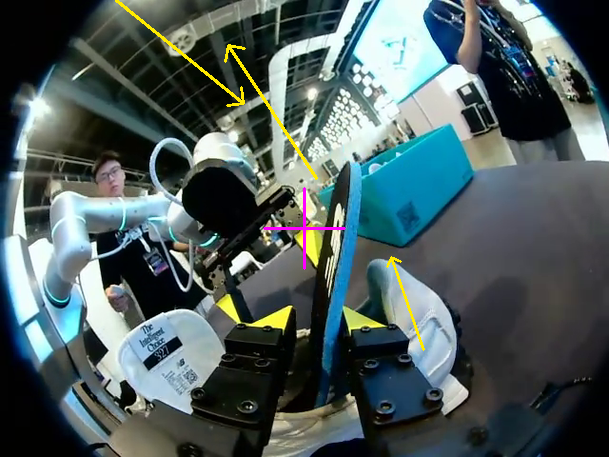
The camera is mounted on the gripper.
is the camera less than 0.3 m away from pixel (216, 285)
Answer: yes
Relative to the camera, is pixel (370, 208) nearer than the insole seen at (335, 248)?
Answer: no
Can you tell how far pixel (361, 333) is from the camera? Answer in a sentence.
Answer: Measured from the camera, pixel (361, 333) is 0.080 m away.
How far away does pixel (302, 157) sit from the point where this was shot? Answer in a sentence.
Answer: Pixel (302, 157) is at a depth of 7.552 m.
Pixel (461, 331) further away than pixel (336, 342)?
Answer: yes
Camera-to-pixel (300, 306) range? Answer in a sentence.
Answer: In camera coordinates, pixel (300, 306) has a depth of 0.373 m.
